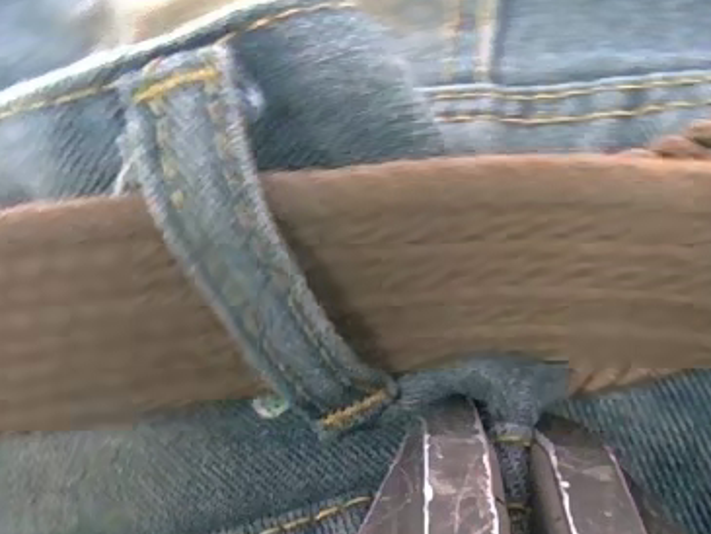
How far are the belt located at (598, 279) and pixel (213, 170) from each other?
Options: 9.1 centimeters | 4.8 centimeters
4.8 centimeters
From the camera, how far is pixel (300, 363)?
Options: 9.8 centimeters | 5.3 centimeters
9.8 centimeters
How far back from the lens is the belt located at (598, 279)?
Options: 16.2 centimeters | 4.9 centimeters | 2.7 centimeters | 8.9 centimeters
8.9 centimeters
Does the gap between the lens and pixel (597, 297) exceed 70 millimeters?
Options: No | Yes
Yes
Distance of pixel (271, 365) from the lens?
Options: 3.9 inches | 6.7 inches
3.9 inches
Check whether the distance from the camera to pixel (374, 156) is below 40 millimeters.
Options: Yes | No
No
